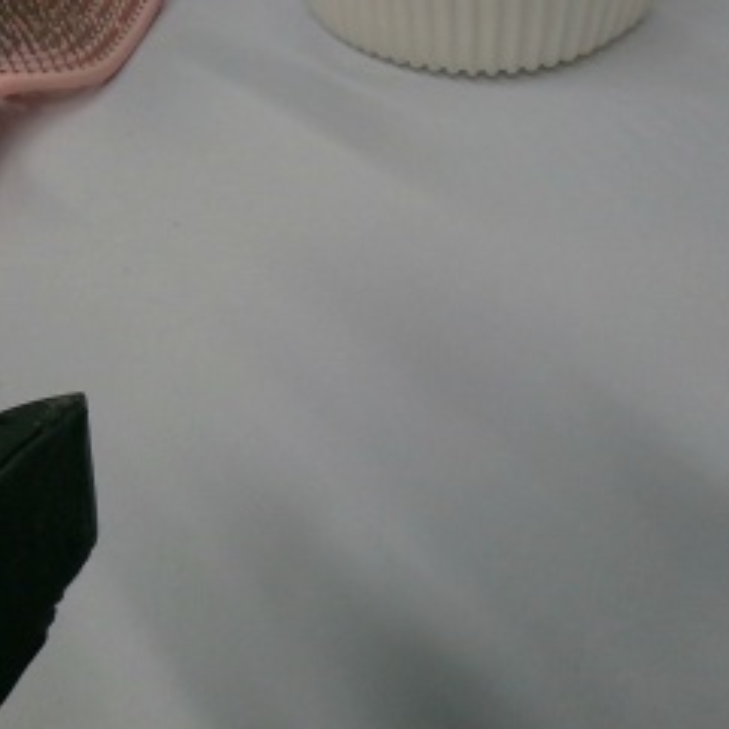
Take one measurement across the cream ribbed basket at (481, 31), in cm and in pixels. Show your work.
Physical size ≈ 10.5 cm
Opposite edges: (338, 37), (618, 37)
Size in pixels = 618 − 338 = 280 px
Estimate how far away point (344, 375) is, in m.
0.175
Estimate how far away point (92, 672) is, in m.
0.141
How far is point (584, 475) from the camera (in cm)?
15.0
